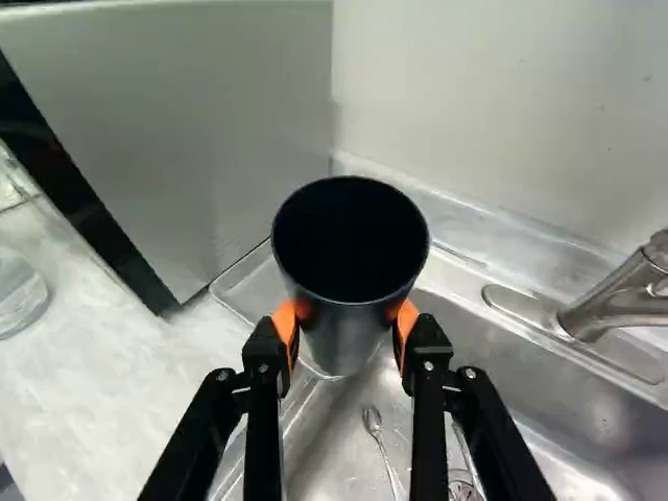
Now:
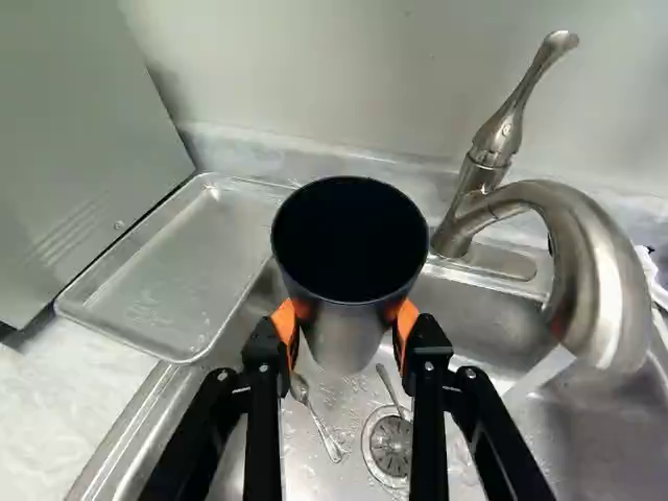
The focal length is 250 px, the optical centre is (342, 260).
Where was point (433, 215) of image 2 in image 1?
[556, 288]
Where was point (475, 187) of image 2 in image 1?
[641, 283]
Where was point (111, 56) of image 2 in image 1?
[312, 90]
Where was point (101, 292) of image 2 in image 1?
[242, 284]
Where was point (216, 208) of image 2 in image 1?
hidden
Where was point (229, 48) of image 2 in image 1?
[403, 99]
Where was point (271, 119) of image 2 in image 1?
[415, 163]
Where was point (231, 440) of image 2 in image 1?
[306, 454]
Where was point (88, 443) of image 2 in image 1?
hidden
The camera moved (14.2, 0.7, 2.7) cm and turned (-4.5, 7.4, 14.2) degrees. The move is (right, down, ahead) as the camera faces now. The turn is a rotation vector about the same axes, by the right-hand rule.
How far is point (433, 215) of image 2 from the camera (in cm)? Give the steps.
Match in image 1: (556, 288)
Lens distortion: small
Corrected for the turn = (556, 288) rotated by (4.5, -7.4, -14.2) degrees = (504, 222)
Parallax in x = 504 - 433 = 71 px
Pixels from centre = 504 - 342 = 162 px
Depth = (focal length * move right - pixels from centre * move ahead) / parallax = (250 * 14.2 - 162 * 2.7) / 71 = (3550 - 437.4) / 71 = 3112.6 / 71 = 43.8 cm
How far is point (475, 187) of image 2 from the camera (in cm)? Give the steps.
Match in image 1: (641, 283)
Lens distortion: too large to triangulate
Estimated depth ≈ 28.6 cm
